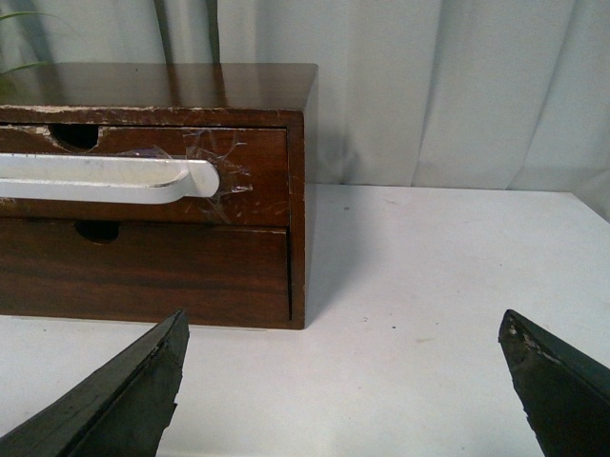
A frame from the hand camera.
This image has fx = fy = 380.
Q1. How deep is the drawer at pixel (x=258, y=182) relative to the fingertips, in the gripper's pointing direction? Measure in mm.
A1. 194mm

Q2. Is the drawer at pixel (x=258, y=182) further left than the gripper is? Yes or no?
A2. yes

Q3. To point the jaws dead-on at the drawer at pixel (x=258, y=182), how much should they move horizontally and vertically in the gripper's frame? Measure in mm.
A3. left: 44mm; down: 42mm

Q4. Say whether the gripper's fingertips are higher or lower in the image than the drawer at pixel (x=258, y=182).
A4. lower

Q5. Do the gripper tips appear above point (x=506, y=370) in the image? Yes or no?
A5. yes

